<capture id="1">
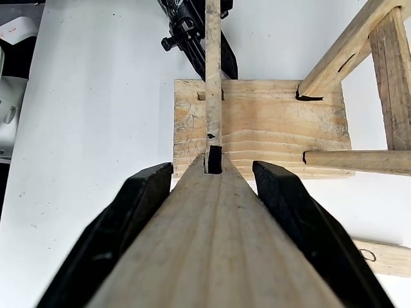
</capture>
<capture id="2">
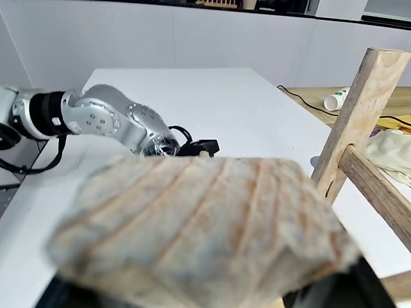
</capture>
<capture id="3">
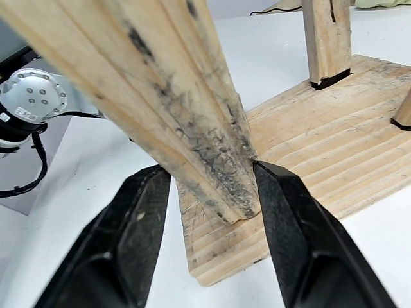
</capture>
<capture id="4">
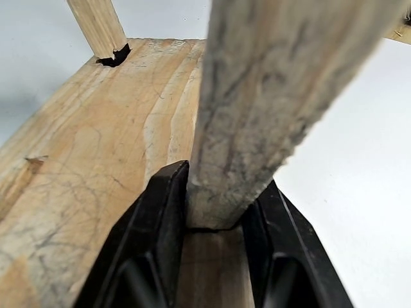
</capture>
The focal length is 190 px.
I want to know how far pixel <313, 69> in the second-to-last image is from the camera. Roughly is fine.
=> 227 millimetres
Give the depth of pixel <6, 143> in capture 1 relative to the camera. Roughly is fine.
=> 275 millimetres
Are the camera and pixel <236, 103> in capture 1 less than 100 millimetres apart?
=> nope
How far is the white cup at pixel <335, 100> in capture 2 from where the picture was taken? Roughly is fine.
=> 644 millimetres
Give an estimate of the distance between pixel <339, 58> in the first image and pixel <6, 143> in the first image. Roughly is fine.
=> 426 millimetres
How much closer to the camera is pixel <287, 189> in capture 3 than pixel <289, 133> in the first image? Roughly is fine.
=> 168 millimetres
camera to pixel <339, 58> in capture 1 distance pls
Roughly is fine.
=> 180 millimetres
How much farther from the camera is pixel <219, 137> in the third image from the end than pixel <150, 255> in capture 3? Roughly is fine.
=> 375 millimetres
